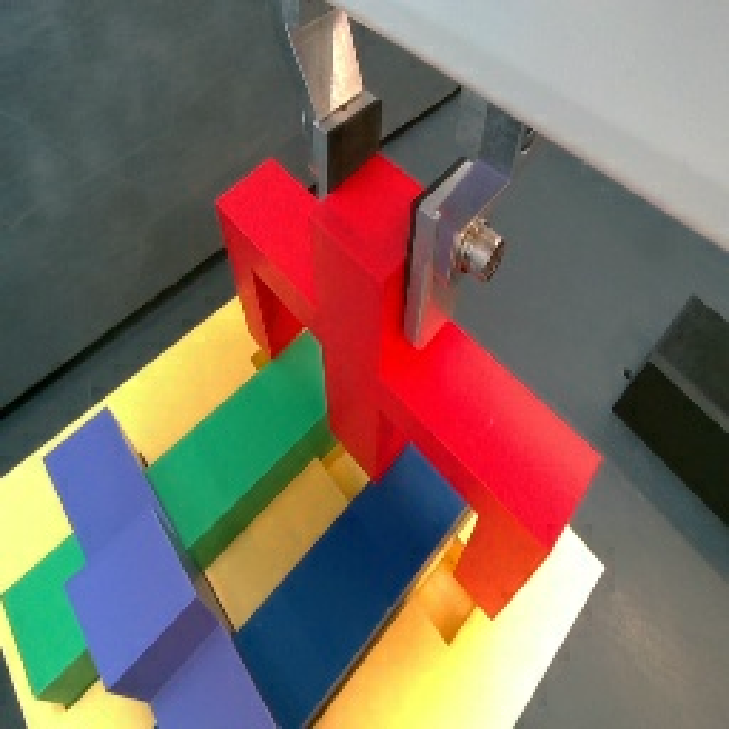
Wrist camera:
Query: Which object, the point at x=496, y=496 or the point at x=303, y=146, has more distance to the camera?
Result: The point at x=303, y=146
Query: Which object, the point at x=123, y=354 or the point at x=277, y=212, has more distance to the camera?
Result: The point at x=123, y=354
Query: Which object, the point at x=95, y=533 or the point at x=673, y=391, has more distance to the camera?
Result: The point at x=673, y=391
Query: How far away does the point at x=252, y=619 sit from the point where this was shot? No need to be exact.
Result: 18 centimeters
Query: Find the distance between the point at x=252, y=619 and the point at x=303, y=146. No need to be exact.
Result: 31 centimeters
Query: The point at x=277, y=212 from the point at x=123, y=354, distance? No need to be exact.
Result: 20 centimeters
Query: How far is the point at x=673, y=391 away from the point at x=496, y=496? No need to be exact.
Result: 22 centimeters
